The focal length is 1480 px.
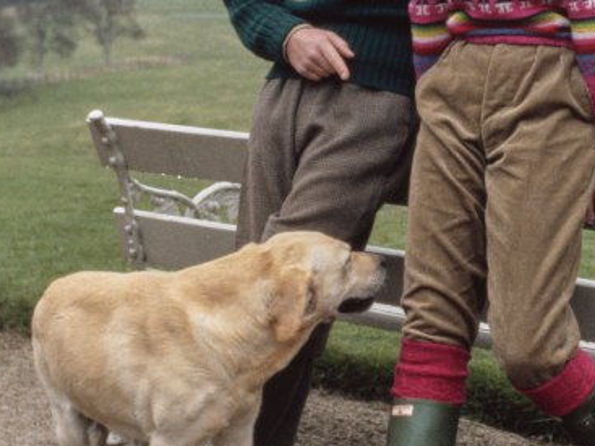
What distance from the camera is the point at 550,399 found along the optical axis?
4.11m

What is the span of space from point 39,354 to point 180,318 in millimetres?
647

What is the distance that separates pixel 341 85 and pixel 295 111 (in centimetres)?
17

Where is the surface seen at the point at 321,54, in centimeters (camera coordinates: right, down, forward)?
(7, -51, 448)

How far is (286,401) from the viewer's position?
185 inches

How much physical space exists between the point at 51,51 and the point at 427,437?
2017 inches

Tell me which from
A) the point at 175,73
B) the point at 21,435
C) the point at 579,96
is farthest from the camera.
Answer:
the point at 175,73

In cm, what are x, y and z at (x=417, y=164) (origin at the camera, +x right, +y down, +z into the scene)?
(35, -17, 426)

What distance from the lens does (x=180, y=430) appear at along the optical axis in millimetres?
4234

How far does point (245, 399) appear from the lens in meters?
4.27

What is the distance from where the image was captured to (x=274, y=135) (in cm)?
467

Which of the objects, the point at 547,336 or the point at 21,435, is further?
the point at 21,435

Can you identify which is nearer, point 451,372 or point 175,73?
point 451,372

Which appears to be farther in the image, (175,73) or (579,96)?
(175,73)

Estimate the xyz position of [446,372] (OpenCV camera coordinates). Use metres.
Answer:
(0.42, 0.42, 4.14)

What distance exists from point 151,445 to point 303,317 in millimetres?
591

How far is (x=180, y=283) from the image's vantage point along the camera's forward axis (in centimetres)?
429

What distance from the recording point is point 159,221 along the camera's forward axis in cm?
590

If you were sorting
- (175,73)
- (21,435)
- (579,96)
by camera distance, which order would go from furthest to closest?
(175,73) → (21,435) → (579,96)

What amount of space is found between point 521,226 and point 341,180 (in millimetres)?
683

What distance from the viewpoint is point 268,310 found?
4.13 m

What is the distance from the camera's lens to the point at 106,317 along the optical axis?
4.39 m

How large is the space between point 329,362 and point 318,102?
8.18ft
